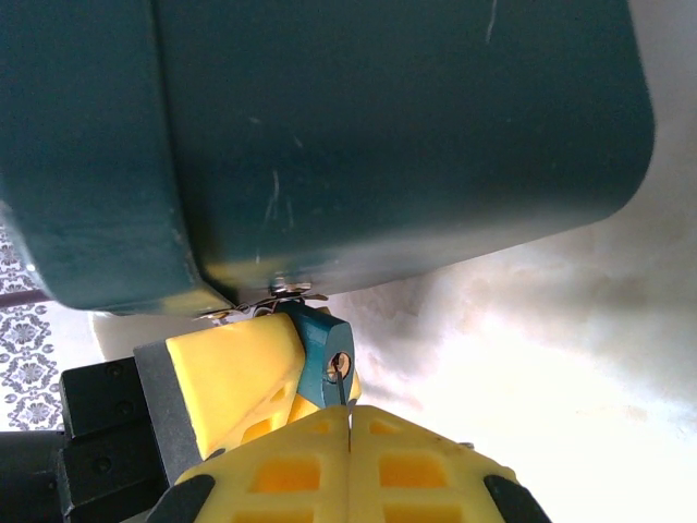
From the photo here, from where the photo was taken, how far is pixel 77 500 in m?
0.13

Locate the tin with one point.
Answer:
[381, 131]

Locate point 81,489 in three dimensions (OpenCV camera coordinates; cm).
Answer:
(-8.6, 7.2, 13.6)

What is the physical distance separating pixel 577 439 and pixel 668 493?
2.3cm

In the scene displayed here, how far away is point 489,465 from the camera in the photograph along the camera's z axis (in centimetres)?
6.6

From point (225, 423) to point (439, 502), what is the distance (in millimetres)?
68

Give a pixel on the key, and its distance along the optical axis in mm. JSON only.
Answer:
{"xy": [340, 381], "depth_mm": 125}

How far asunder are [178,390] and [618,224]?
117 mm

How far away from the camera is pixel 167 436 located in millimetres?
126

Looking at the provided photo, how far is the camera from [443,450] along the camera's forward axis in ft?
0.23

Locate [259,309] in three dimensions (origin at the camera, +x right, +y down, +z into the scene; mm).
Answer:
(-27, 13, 130)

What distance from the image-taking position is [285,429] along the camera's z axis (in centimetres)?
7.9

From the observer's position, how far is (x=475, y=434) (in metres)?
0.16

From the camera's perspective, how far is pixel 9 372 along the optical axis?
62.0 cm

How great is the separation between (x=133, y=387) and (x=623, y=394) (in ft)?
0.51

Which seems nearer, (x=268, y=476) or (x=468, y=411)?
(x=268, y=476)

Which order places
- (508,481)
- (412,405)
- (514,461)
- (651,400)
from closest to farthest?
1. (508,481)
2. (651,400)
3. (514,461)
4. (412,405)

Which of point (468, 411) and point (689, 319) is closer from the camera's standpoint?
point (689, 319)

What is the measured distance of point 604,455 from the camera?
10.5cm
